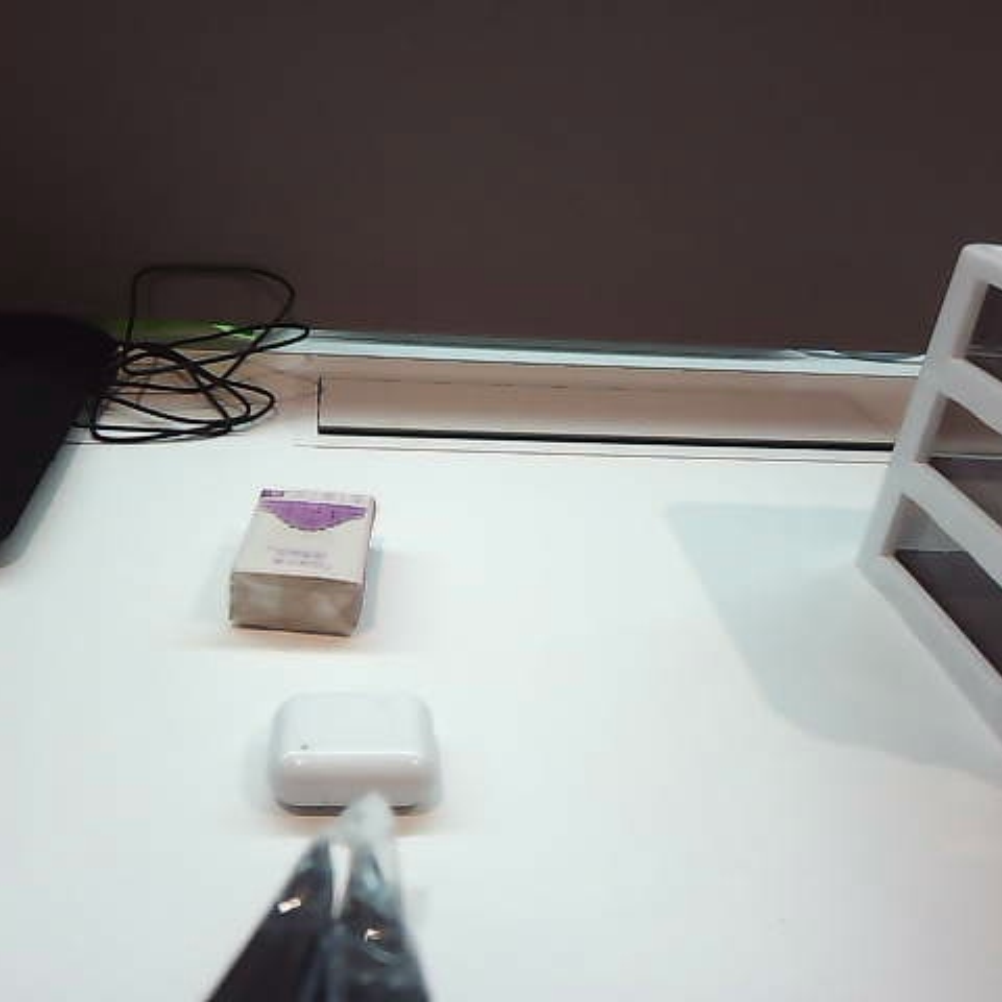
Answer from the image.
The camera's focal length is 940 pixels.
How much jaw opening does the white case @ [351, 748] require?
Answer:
approximately 35 millimeters
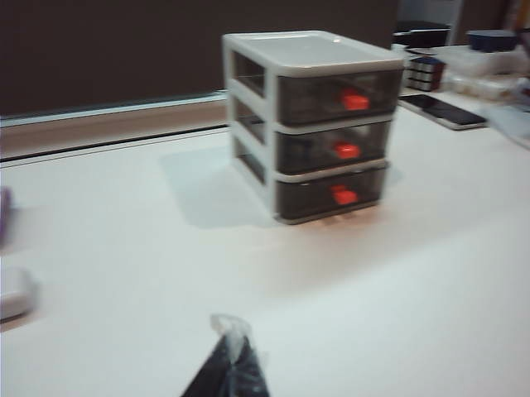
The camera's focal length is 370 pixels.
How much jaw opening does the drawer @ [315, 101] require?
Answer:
approximately 38 millimeters
